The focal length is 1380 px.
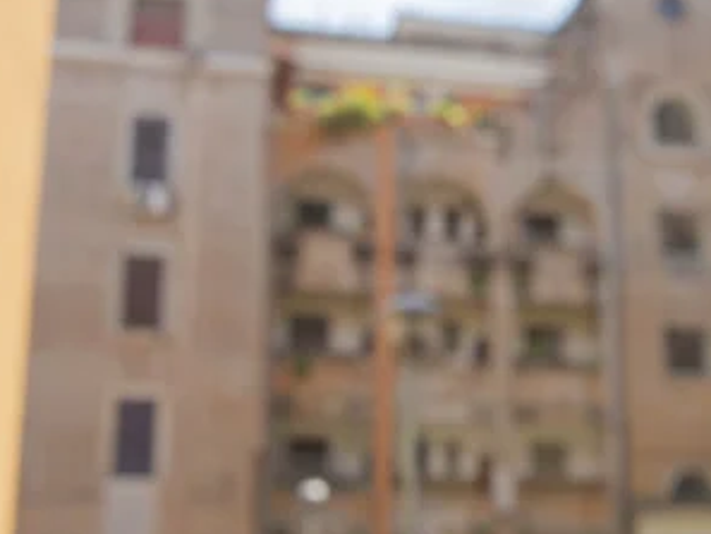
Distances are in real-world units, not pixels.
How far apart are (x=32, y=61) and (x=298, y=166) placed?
71.4 feet

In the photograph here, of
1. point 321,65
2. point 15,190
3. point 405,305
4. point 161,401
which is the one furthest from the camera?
point 321,65

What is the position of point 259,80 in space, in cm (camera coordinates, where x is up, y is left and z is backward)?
(432, 220, -3244)

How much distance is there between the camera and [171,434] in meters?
29.7

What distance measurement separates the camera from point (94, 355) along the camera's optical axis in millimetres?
30232

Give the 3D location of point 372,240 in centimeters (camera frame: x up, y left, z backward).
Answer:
(64, -42, -3382)

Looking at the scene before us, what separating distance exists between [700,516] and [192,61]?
634 inches

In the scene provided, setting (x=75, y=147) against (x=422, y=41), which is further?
(x=422, y=41)

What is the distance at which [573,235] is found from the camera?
115 feet

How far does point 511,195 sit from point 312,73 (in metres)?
6.40

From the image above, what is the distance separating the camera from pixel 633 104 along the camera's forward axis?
118ft

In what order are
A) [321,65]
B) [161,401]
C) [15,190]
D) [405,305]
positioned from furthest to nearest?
[321,65], [161,401], [405,305], [15,190]

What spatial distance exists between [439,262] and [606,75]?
23.0 feet

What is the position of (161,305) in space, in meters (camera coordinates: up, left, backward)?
(-0.84, 4.22, -30.80)

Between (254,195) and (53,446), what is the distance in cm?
705

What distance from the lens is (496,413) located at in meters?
33.2

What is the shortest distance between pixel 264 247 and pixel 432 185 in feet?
16.9

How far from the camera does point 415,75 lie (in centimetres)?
3751

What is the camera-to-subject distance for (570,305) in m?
34.3

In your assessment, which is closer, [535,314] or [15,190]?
[15,190]

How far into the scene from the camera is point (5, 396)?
11692 millimetres

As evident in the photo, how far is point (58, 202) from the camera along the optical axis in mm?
31108

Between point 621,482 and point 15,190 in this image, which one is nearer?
point 15,190
